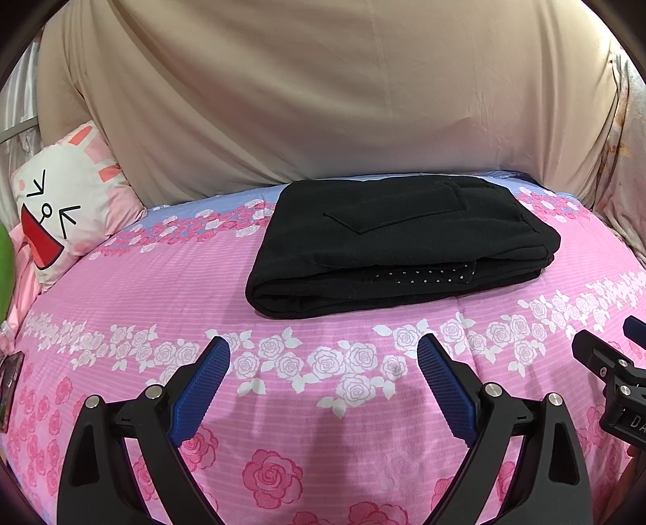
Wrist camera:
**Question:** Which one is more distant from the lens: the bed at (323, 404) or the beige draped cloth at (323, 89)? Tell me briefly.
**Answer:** I'd go with the beige draped cloth.

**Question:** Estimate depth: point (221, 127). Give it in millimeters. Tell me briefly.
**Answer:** I'd say 377 millimetres.

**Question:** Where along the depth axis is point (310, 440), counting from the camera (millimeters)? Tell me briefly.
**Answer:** About 149 millimetres from the camera.

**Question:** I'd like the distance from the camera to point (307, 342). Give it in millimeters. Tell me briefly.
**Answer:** I'd say 215 millimetres.

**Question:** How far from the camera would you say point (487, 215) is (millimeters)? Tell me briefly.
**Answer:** Depth: 239 millimetres.

